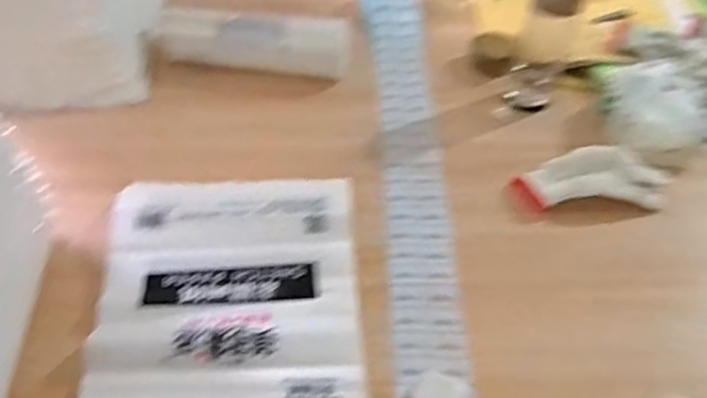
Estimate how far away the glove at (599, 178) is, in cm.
77.1
